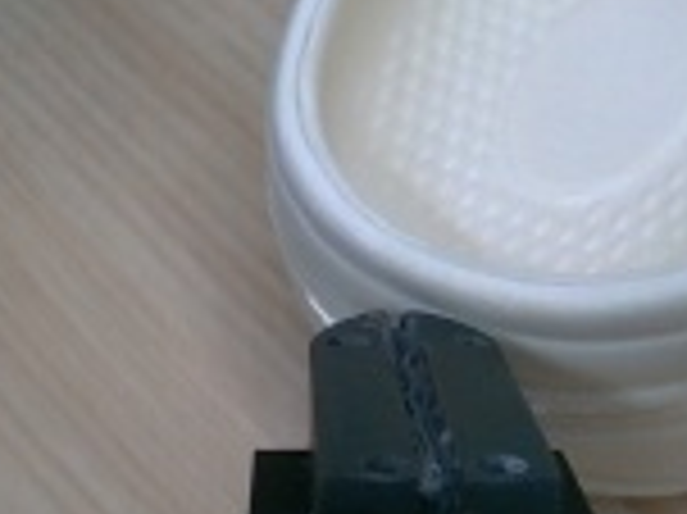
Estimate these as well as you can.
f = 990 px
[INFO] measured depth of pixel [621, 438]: 11.8cm
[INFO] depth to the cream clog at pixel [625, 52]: 15.5cm
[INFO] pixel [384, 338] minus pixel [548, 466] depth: 3.2cm
